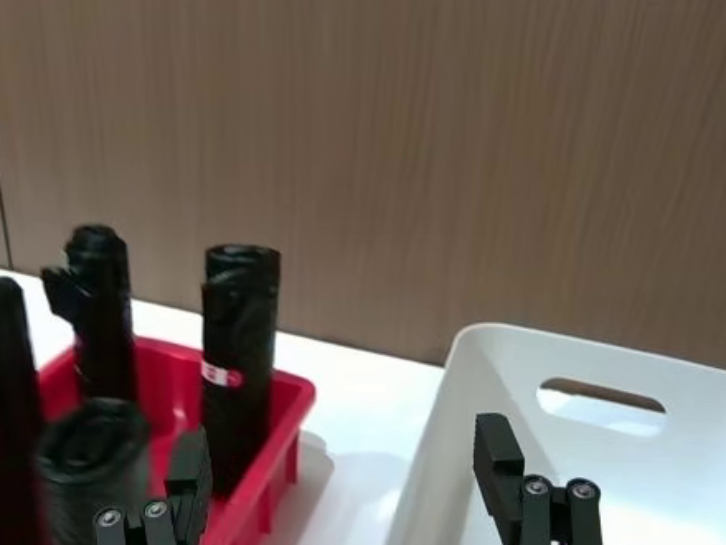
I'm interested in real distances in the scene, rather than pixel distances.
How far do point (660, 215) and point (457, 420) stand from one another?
22.1cm

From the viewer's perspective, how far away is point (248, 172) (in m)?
0.564

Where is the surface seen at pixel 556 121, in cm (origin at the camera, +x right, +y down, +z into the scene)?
(14.3, -11.2, 48.2)

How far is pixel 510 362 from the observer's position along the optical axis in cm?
43.2

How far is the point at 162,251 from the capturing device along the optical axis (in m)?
0.621

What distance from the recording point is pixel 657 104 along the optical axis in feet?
1.510

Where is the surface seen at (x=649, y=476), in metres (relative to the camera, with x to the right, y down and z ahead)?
(0.185, 0.132, 0.437)

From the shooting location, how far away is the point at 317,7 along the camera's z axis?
1.610ft

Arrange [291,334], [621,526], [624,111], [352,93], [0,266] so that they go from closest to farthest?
[621,526] < [624,111] < [352,93] < [291,334] < [0,266]

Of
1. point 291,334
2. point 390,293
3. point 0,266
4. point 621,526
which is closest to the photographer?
point 621,526

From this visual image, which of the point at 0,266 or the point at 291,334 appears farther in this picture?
the point at 0,266

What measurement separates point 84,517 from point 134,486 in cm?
1.9

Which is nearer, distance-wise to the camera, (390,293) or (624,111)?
(624,111)

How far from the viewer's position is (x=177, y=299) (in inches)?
25.23

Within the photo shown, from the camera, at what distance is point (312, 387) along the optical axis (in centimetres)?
43.0

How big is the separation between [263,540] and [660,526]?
252 mm

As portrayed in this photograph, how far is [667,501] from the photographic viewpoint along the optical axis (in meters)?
0.435

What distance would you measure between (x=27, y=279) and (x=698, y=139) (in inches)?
25.00

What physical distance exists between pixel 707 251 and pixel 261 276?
1.098 ft

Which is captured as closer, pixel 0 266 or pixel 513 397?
pixel 513 397

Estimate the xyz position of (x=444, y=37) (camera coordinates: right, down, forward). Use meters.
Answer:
(0.061, -0.175, 0.477)

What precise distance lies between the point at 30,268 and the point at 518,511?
662 millimetres

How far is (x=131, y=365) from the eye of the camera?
433 millimetres
